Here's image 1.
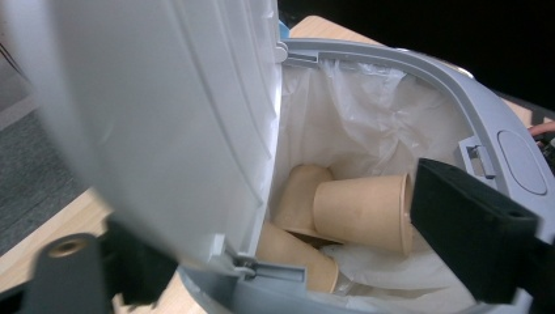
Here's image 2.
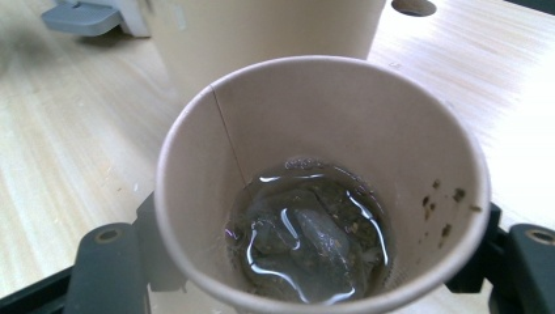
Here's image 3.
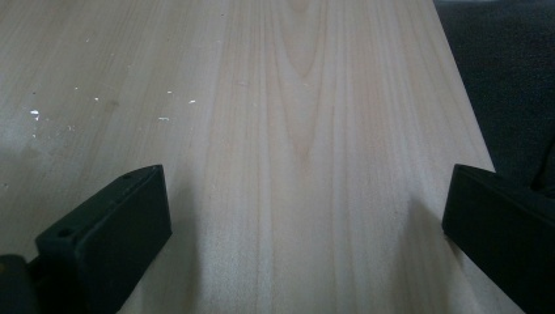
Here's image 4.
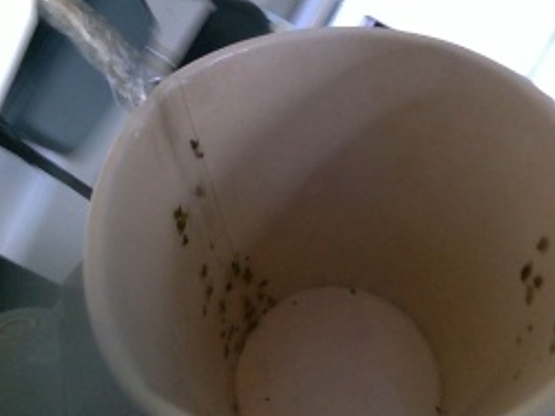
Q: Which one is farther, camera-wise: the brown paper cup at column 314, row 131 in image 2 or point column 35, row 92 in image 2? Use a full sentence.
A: In terms of distance to the camera, between the brown paper cup at column 314, row 131 in image 2 and point column 35, row 92 in image 2 the larger belongs to point column 35, row 92 in image 2.
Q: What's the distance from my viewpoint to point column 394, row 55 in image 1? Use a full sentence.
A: The camera depth at point column 394, row 55 in image 1 is 22.0 cm.
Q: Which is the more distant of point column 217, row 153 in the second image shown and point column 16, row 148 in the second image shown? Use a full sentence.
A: Ranking point column 217, row 153 in the second image shown and point column 16, row 148 in the second image shown by depth, the farther comes out as point column 16, row 148 in the second image shown.
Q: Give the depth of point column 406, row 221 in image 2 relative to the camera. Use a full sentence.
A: The estimated depth of point column 406, row 221 in image 2 from the camera is 9.7 cm.
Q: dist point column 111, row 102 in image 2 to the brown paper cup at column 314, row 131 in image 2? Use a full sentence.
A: A string stretched from point column 111, row 102 in image 2 to the brown paper cup at column 314, row 131 in image 2 would measure 19.0 cm.
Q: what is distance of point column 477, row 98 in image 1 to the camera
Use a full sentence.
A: Relative to the camera, point column 477, row 98 in image 1 sits at a depth of 18.2 cm.
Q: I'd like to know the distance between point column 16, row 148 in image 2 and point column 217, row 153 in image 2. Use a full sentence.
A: The estimated distance from point column 217, row 153 in image 2 to point column 16, row 148 in image 2 is 19.9 cm.
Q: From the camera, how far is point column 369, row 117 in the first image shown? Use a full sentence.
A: Point column 369, row 117 in the first image shown has a depth from the camera of 26.0 cm.
